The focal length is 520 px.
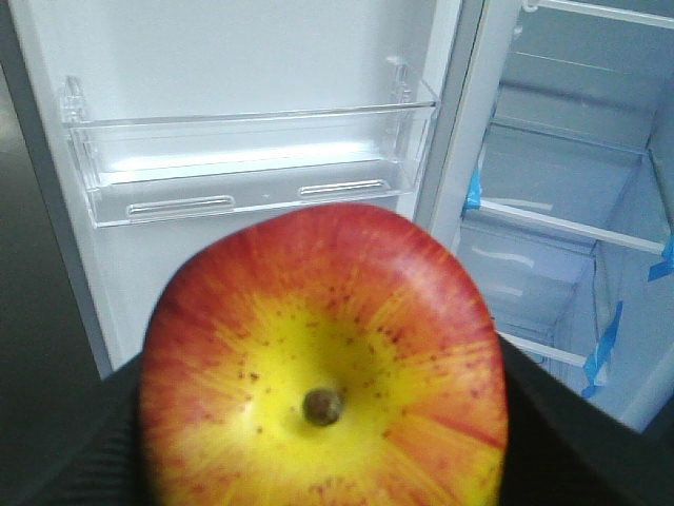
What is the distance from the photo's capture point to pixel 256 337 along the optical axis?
8.7cm

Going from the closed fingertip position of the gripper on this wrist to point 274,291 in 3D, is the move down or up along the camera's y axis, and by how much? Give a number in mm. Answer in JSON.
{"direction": "up", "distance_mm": 21}

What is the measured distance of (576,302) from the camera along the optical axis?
130.4 cm

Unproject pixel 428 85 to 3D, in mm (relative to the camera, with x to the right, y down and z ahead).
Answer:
(86, -138, 465)

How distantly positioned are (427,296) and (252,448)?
0.037 meters

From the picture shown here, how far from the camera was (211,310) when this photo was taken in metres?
0.087

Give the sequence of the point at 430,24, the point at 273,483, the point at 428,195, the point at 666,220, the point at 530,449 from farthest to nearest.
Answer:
the point at 666,220 > the point at 428,195 > the point at 430,24 > the point at 530,449 > the point at 273,483

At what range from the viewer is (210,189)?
18.64 inches

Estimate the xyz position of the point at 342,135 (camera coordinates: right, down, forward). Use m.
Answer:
(0.011, -0.104, 0.514)

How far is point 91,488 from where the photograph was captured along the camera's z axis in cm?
7.4

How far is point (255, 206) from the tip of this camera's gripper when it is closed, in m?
0.364

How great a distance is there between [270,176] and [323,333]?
1.361 feet

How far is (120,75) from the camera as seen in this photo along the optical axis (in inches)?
16.64

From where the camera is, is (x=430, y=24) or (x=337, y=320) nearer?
(x=337, y=320)

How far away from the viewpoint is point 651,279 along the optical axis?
858 mm

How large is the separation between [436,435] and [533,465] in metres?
0.020

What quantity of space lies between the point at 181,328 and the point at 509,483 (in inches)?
2.11

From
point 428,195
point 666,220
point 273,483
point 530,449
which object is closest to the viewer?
point 273,483

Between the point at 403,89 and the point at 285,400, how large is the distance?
0.446 meters

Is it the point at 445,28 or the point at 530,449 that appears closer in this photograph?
the point at 530,449

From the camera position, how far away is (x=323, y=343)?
0.298 ft

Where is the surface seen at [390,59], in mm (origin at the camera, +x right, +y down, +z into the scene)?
(55, -168, 485)

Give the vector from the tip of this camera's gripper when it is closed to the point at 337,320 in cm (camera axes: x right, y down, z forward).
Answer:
(0.1, -1.6, -3.1)

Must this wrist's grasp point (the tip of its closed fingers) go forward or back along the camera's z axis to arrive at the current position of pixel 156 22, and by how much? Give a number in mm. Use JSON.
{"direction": "forward", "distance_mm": 284}

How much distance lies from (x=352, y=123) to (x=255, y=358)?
1.445 ft

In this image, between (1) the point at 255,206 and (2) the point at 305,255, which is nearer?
(2) the point at 305,255

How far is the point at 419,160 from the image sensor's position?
0.530 meters
